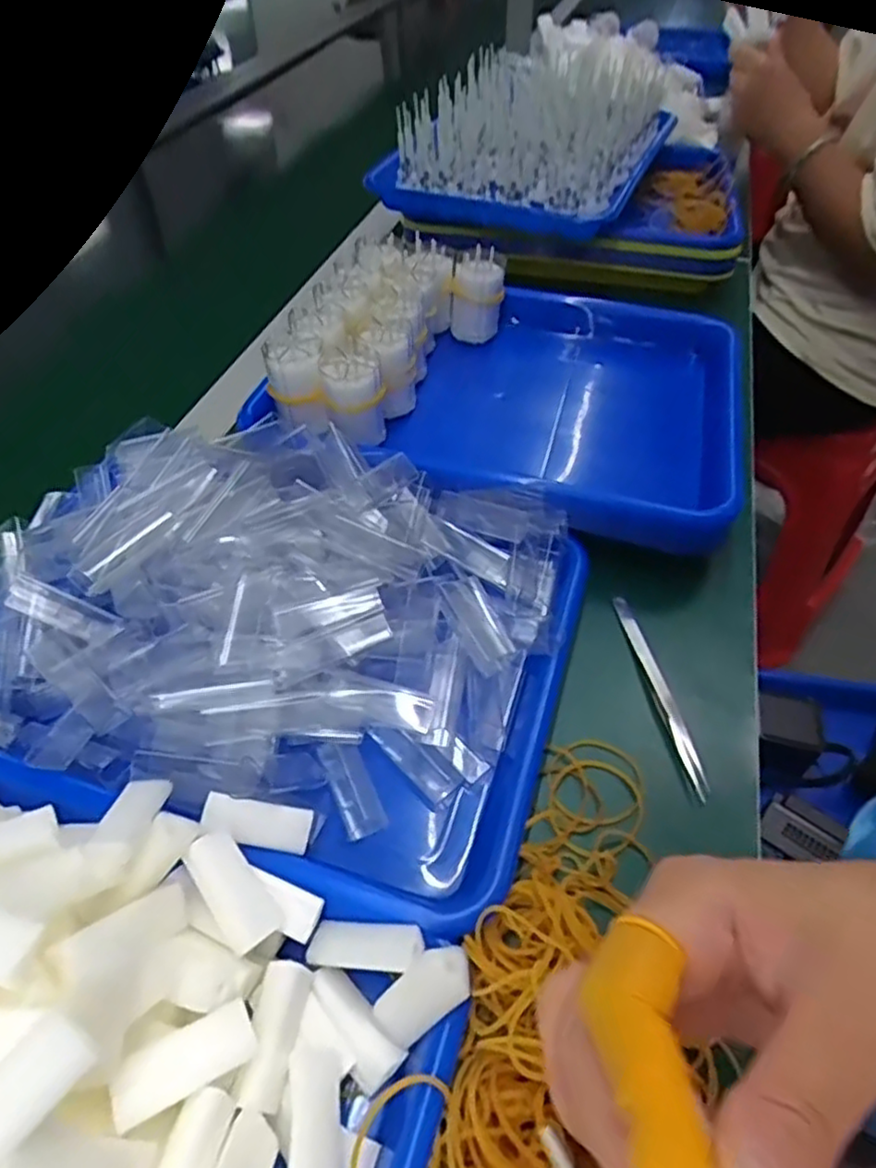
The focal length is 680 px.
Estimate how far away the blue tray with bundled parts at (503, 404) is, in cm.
49.7
